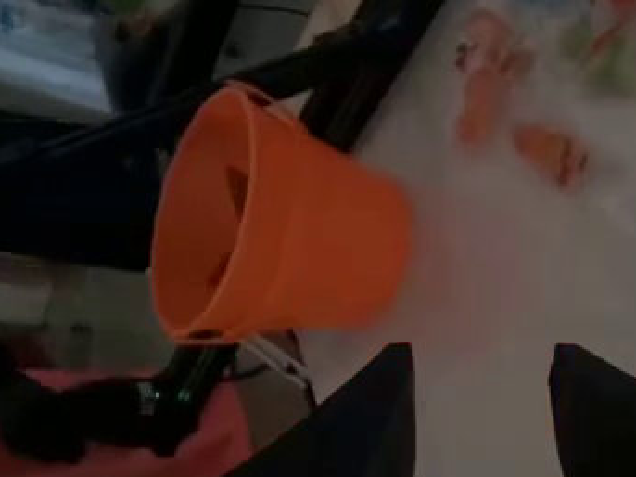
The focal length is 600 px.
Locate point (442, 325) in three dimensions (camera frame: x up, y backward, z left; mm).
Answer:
(-50, -341, -72)

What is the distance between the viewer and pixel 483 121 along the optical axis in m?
0.343

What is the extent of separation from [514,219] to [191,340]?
0.626ft

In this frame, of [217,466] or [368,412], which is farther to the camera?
[217,466]

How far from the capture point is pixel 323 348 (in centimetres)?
43.9

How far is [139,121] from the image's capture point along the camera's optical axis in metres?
0.420

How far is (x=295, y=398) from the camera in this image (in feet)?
1.544

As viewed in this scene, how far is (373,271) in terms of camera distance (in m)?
0.355

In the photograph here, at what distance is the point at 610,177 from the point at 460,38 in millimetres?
156

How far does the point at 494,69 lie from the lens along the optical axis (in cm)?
33.9

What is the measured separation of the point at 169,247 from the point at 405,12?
219mm

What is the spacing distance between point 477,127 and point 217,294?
0.172 meters

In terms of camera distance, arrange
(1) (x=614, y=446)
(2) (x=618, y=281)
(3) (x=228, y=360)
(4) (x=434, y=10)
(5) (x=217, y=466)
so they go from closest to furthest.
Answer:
1. (1) (x=614, y=446)
2. (2) (x=618, y=281)
3. (4) (x=434, y=10)
4. (3) (x=228, y=360)
5. (5) (x=217, y=466)

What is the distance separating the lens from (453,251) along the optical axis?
1.133 feet

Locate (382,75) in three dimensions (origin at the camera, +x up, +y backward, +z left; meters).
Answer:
(0.115, -0.431, -0.047)

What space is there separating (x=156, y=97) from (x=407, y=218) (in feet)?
1.503

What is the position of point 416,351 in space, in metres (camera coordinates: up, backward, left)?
(-0.068, -0.355, -0.059)

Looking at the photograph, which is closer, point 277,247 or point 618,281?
point 618,281

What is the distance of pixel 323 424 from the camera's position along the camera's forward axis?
7.3 centimetres

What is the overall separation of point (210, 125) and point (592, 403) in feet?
1.159

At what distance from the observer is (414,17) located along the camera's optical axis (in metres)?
0.408

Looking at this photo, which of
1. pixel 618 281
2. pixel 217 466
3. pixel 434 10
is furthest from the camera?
pixel 217 466

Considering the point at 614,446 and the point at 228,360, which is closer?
the point at 614,446
